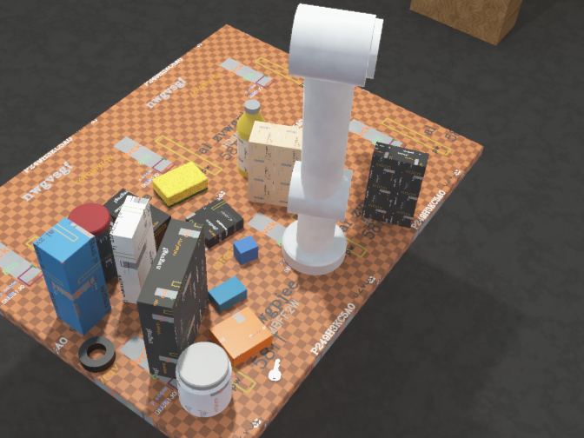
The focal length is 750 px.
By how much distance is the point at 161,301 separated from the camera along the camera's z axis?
3.621 ft

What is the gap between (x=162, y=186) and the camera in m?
1.499

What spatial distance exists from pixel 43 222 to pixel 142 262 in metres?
0.288

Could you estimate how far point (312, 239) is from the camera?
1.370 m

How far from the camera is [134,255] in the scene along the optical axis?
4.072ft

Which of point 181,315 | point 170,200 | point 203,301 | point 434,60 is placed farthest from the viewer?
point 434,60

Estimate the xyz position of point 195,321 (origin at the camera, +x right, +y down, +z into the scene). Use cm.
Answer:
(-16.5, 17.5, 128.1)

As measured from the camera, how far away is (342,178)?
1.284 metres

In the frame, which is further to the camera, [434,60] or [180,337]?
[434,60]

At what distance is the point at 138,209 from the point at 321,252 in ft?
1.155

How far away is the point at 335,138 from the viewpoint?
1.125 m

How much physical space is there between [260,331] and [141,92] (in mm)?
718

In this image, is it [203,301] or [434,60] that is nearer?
[203,301]

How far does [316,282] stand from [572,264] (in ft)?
3.790

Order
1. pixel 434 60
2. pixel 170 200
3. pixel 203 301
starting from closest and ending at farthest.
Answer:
pixel 203 301 < pixel 170 200 < pixel 434 60

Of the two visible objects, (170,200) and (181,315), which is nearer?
(181,315)

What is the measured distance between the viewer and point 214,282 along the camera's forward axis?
4.562 ft

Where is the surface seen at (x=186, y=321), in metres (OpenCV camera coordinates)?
(-0.170, 0.164, 1.210)

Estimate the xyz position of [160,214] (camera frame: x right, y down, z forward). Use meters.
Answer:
(-0.245, -0.009, 1.403)

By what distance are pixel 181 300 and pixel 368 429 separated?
2.934 feet

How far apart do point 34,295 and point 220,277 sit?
33.3 cm

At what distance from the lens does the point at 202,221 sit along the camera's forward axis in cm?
145.2

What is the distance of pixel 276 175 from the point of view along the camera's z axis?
4.785ft
